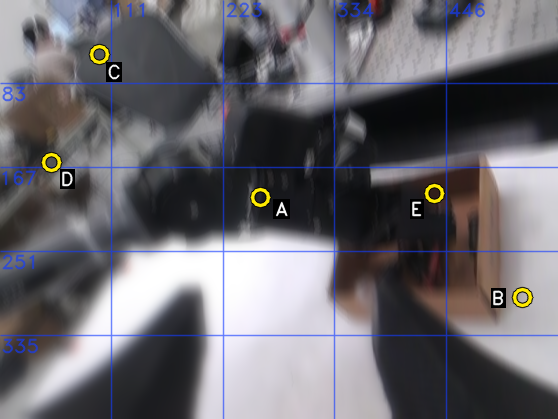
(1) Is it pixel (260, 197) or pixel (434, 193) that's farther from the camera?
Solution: Pixel (434, 193) is further.
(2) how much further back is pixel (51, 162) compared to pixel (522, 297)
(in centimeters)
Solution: 183 centimetres more distance.
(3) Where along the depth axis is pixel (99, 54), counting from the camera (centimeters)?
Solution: Close to 150 centimetres.
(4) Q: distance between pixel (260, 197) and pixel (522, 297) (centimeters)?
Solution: It comes to 23 centimetres.
